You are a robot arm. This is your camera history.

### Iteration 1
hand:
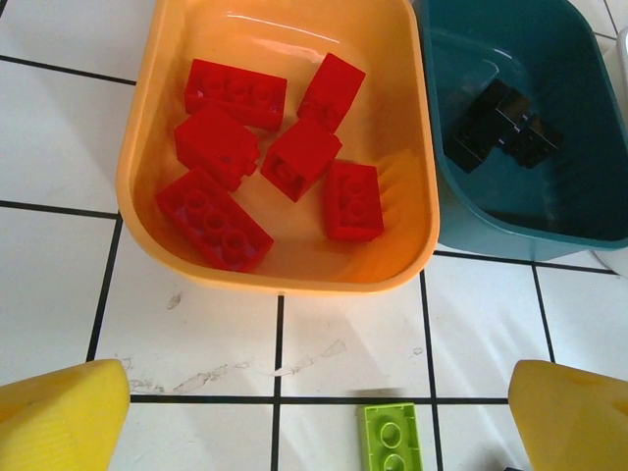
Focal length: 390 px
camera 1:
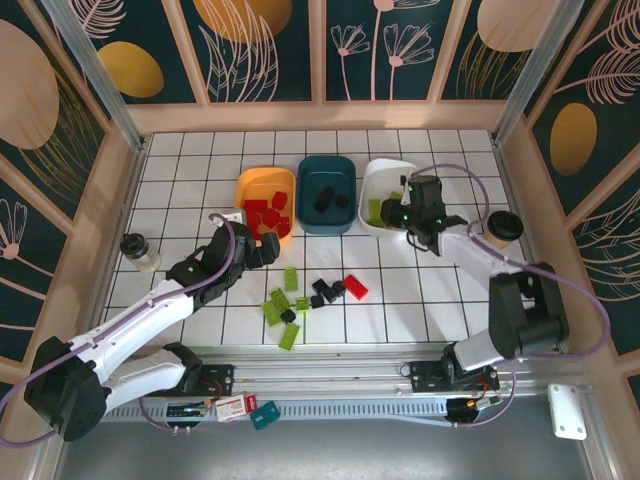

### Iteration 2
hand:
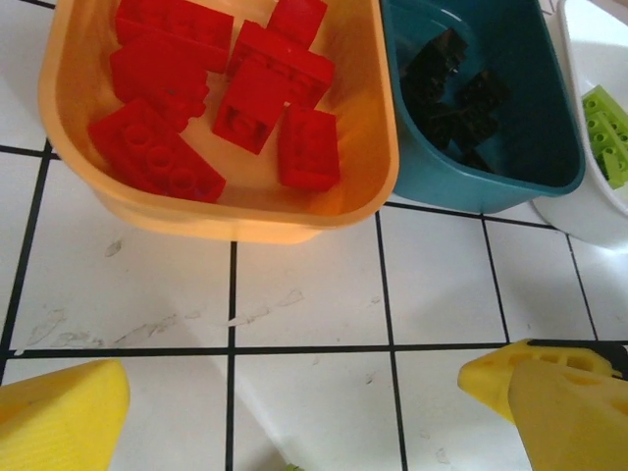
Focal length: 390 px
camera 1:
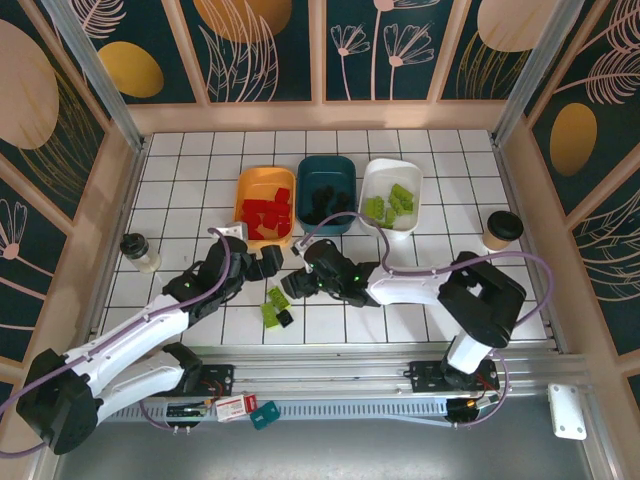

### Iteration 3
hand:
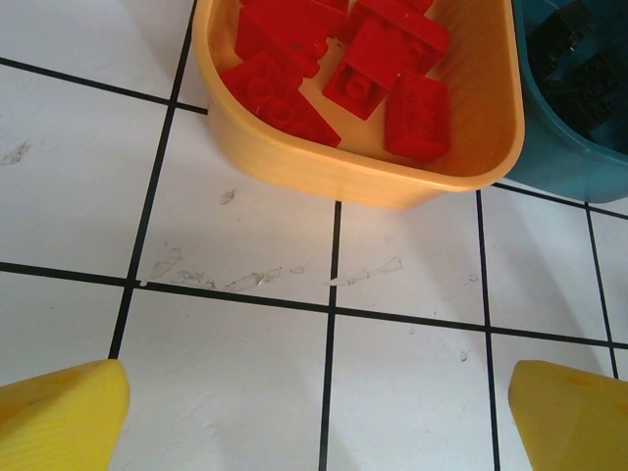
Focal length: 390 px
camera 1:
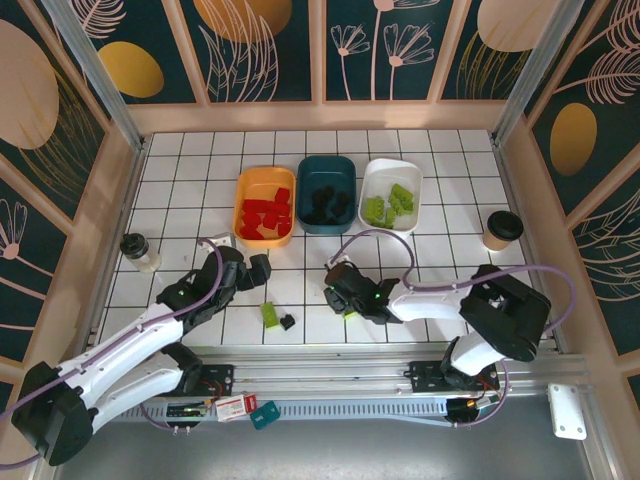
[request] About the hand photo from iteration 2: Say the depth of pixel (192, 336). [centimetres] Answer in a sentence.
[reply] It's 19.9 cm away.
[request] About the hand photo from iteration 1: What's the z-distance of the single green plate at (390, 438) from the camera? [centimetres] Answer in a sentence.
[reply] I'd estimate 21.9 cm.
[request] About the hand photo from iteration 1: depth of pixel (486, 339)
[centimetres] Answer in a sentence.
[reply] Its depth is about 26.7 cm.
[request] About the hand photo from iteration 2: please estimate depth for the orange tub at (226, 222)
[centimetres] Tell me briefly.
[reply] About 16.7 cm.
